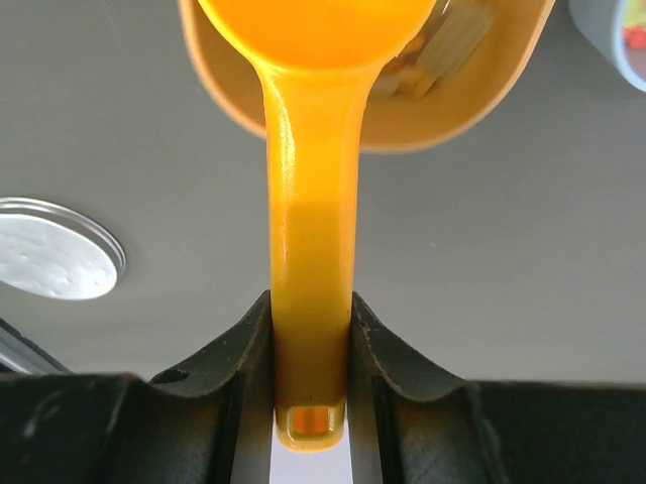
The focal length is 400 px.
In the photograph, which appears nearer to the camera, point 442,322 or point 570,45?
point 570,45

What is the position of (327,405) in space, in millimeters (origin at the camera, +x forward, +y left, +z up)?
(116, -1, -47)

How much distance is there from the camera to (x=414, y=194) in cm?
21.7

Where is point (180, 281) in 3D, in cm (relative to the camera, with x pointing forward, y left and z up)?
(27.5, 9.9, -2.5)

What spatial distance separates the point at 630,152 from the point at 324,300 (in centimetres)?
19.2

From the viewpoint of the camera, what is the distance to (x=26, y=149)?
7.46 inches

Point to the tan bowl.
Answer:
(474,96)

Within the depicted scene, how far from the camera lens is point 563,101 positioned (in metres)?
0.176

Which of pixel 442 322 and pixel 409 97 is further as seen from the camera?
pixel 442 322

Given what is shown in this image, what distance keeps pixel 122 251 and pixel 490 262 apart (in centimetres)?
23.9

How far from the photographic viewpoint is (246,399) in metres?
0.069

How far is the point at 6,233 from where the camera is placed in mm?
218

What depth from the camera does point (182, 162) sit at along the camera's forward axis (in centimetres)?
19.8

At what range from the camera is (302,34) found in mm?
76

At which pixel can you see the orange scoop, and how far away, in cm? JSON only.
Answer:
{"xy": [314, 151], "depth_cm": 8.8}

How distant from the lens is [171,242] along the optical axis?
24.3 cm

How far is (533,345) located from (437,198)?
0.228 m

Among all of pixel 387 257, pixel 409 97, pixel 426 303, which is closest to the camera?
pixel 409 97

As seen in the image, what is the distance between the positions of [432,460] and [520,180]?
20.2 centimetres
